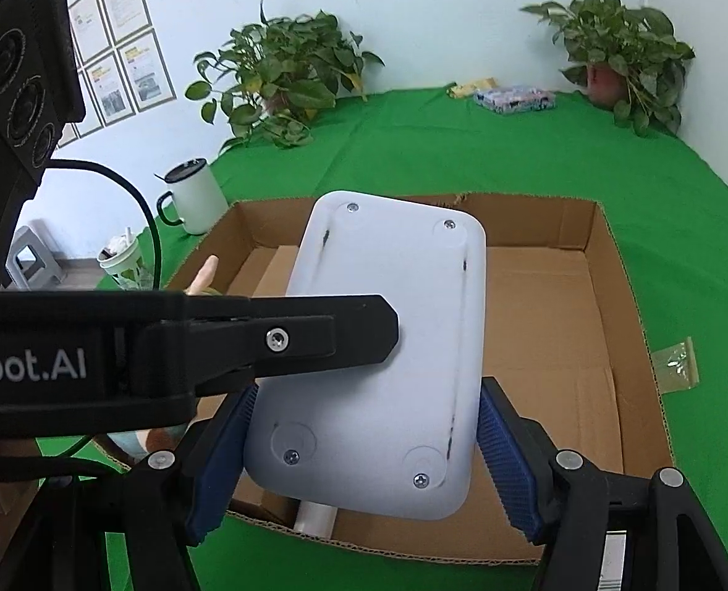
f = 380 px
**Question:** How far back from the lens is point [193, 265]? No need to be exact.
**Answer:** 45 centimeters

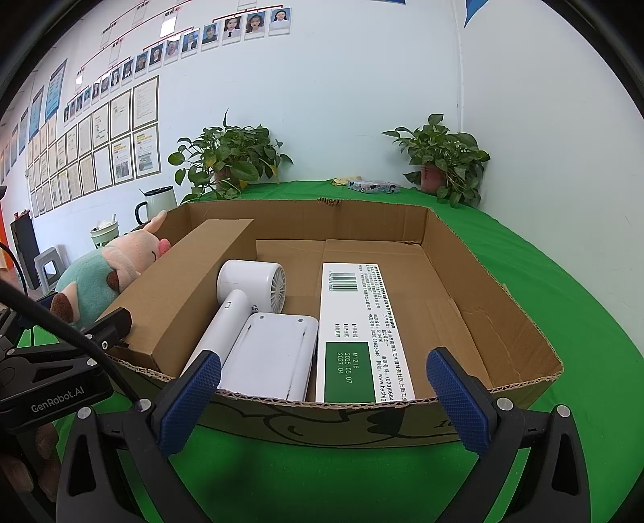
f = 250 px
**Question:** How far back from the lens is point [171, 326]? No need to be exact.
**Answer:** 15 centimeters

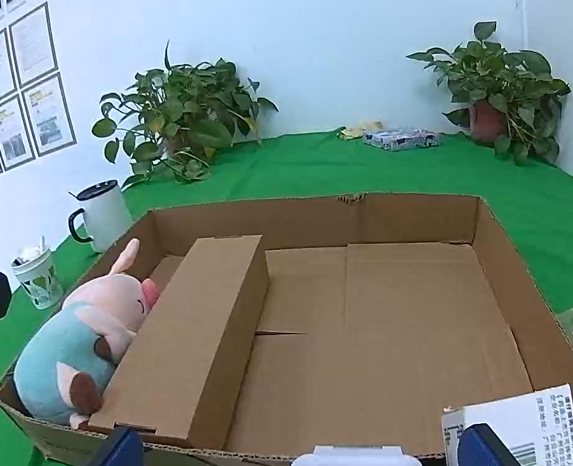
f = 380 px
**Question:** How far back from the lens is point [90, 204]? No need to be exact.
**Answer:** 66 centimeters

